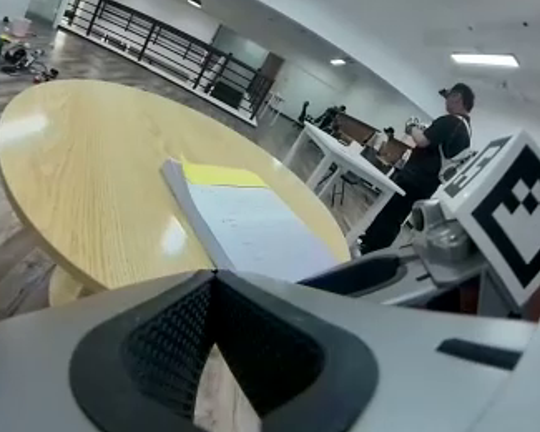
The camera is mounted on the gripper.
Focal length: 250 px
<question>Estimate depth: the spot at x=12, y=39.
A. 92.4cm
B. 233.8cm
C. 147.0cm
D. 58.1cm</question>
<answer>C. 147.0cm</answer>
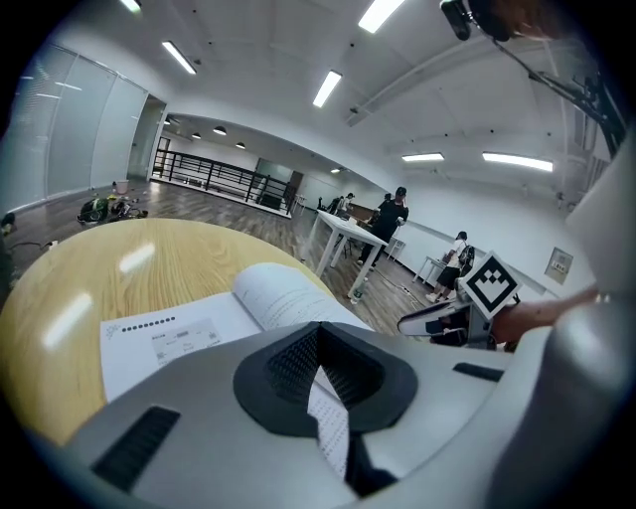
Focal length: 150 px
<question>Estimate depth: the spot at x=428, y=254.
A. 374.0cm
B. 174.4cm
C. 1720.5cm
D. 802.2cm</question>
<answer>A. 374.0cm</answer>
